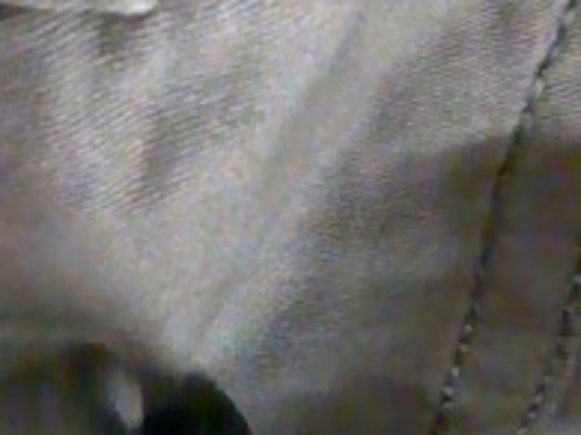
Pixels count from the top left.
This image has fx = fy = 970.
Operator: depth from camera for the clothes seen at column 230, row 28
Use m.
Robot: 0.089
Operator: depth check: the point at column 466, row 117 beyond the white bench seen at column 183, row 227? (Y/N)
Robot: No white bench in this image.
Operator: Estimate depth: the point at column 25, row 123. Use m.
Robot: 0.089
